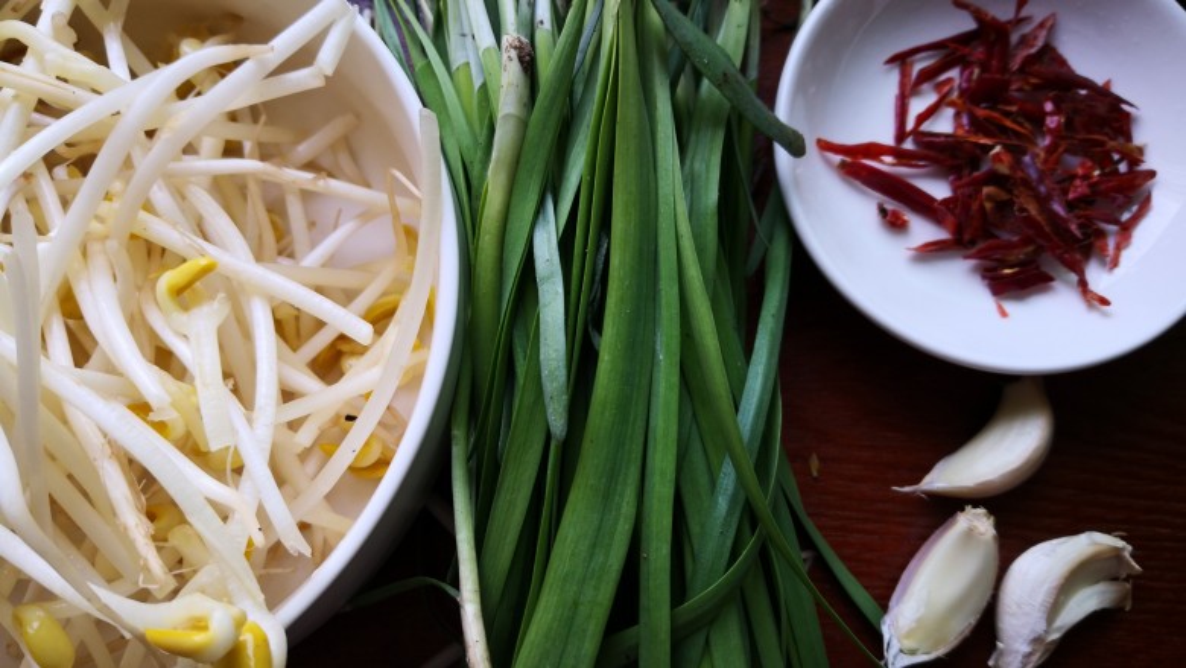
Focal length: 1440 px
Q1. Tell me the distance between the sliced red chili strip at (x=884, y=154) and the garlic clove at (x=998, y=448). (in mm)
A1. 60 mm

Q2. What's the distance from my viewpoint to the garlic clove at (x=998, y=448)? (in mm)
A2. 263 mm

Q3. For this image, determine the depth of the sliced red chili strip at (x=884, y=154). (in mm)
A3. 276 mm

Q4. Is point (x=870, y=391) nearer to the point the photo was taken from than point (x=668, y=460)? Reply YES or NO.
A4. NO

